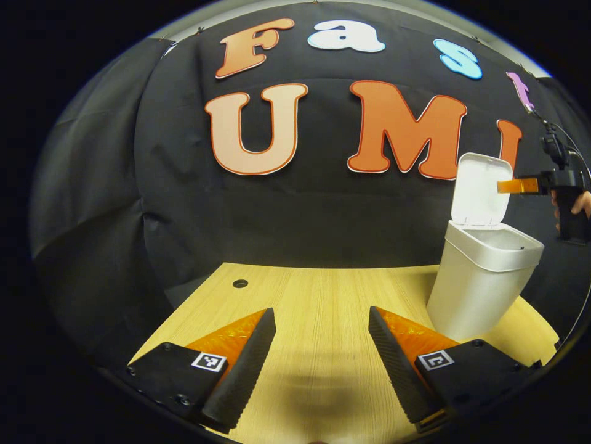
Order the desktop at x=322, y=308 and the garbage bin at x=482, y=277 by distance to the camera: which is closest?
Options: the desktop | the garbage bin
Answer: the garbage bin
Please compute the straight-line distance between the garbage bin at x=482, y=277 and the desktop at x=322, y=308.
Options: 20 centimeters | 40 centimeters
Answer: 40 centimeters
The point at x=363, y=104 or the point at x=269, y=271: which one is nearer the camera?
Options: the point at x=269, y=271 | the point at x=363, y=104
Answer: the point at x=363, y=104
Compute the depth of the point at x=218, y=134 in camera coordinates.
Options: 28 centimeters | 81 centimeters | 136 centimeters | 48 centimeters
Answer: 48 centimeters
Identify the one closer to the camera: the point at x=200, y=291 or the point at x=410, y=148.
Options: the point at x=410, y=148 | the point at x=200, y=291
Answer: the point at x=410, y=148
